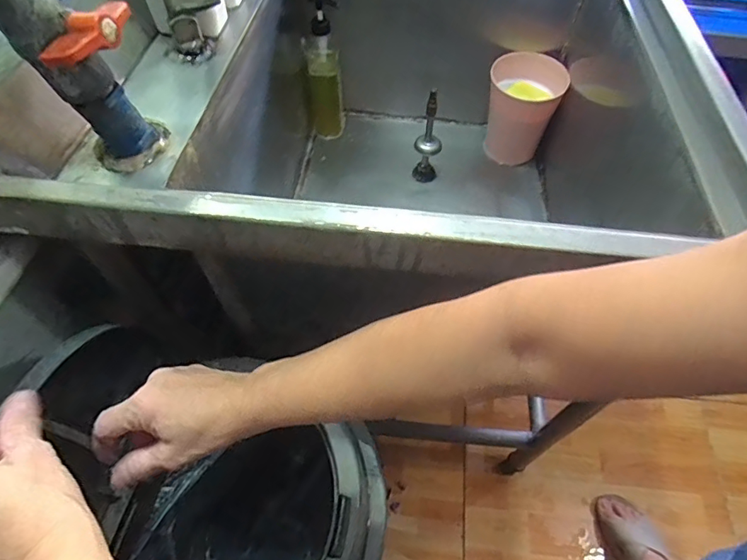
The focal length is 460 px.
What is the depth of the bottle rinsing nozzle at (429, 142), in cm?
89.9
